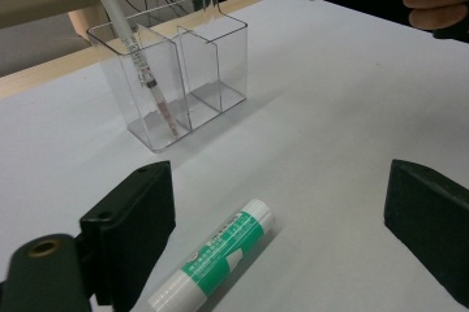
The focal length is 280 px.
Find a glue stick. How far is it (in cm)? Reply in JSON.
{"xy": [181, 294], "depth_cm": 16.2}
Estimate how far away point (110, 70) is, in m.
0.230
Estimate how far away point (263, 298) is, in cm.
18.4
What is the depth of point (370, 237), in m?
0.215
